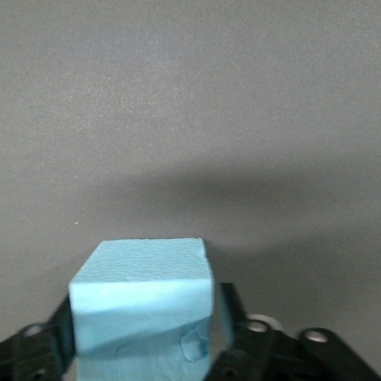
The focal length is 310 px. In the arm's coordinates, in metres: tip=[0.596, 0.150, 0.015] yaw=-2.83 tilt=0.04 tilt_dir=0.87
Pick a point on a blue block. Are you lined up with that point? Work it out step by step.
Blue block: pixel (142, 305)
Where the gripper would land: (155, 310)
Error right in the image ≈ 0.001 m
Error up in the image ≈ 0.025 m
Image right, in the arm's axes = (cos(yaw), sin(yaw)) = (cos(-2.83), sin(-2.83)) = (-0.952, -0.307)
Image up, in the arm's axes = (-sin(yaw), cos(yaw)) = (0.307, -0.952)
Move = error right * image right + error up * image up = 0.001 * (-0.952, -0.307) + 0.025 * (0.307, -0.952) = (0.007, -0.024) m
New position = tip + move = (0.596, 0.150) + (0.007, -0.024) = (0.603, 0.126) m
Distance to move = sqrt(0.007^2 + (-0.024)^2) = 0.025 m
Lined up (within 0.02 m)? 0.025 >= 0.02, so no
